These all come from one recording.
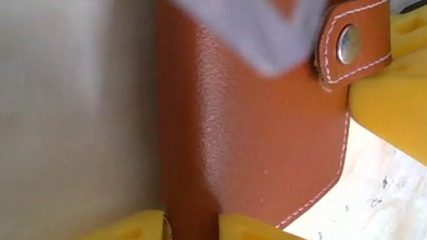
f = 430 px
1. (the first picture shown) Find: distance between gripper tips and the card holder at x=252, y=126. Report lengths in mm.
Around 27 mm to the card holder at x=252, y=126.
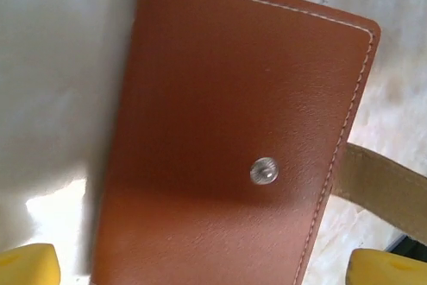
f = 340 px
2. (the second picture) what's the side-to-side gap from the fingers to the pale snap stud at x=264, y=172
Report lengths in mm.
Best guess: 20 mm to the right.
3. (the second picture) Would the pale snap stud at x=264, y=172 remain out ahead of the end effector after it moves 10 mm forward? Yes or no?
yes
